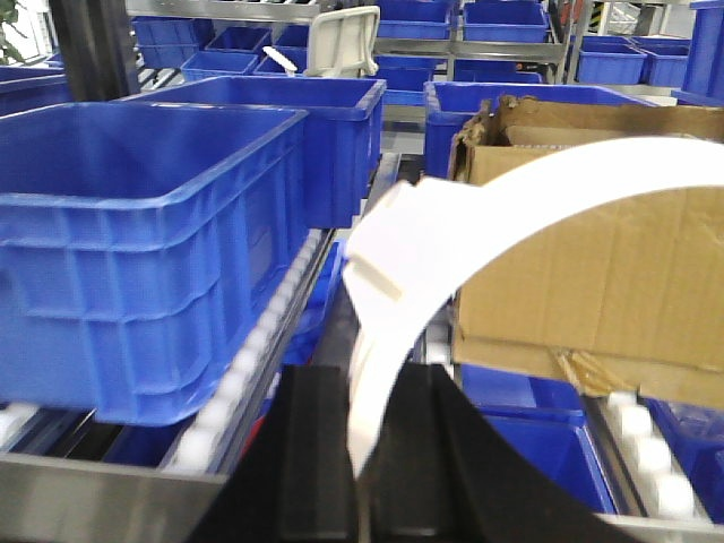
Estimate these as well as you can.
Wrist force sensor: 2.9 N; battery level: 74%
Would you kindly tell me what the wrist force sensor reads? The wrist force sensor reads 2.9 N.
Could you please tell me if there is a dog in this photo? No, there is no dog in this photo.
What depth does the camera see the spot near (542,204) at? roughly 0.100 meters
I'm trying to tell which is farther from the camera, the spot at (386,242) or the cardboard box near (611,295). the cardboard box near (611,295)
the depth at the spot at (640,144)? roughly 0.107 meters
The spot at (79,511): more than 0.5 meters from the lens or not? no
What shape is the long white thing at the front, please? A curved arc
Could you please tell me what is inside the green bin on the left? That bin is blue, and no contents are visible.
